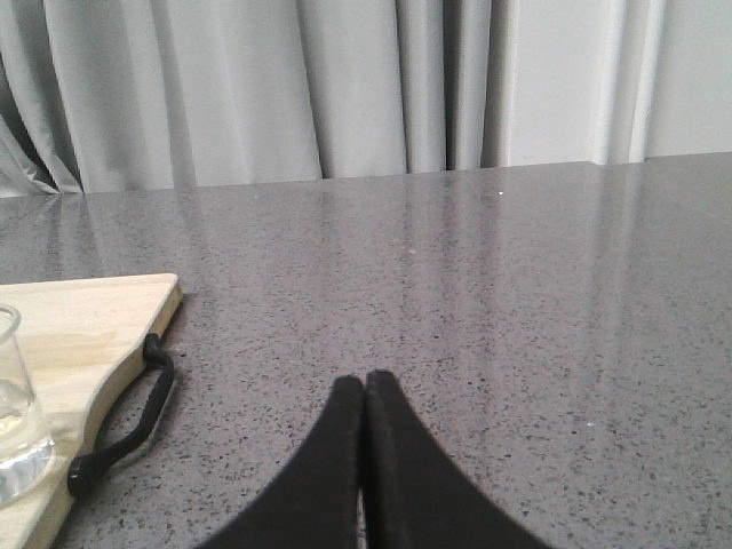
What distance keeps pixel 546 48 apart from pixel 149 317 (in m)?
0.569

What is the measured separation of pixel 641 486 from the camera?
22.2 centimetres

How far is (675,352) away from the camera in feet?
1.010

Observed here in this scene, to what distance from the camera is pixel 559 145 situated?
73.0 centimetres

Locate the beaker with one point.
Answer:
[15,406]

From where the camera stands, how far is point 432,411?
0.884ft

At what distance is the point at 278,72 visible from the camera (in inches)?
26.15

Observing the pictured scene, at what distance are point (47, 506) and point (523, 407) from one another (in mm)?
201

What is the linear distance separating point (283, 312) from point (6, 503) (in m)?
0.194

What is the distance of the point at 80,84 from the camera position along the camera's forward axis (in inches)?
25.34

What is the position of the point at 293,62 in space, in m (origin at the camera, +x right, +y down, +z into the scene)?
(-0.091, -0.237, 0.667)

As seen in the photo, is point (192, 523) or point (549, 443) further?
point (549, 443)

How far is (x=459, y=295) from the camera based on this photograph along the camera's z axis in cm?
38.5

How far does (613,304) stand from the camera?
1.189 ft

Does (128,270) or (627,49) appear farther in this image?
(627,49)

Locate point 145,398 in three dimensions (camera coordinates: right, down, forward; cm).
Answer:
(-11.5, 7.0, 29.0)

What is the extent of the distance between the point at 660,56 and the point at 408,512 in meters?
0.775

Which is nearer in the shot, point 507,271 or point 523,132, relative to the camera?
point 507,271
